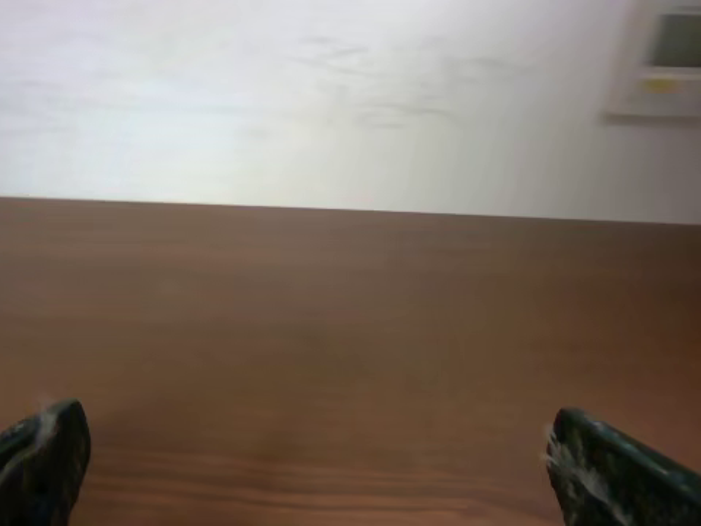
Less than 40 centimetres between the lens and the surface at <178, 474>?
yes

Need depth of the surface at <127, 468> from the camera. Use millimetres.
about 274 millimetres

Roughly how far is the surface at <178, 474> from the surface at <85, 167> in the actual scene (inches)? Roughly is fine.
about 18 inches

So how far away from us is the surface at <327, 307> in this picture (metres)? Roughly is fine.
about 0.44 metres

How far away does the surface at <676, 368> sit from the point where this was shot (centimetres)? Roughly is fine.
about 39 centimetres

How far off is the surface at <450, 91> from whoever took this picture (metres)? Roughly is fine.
about 0.56 metres

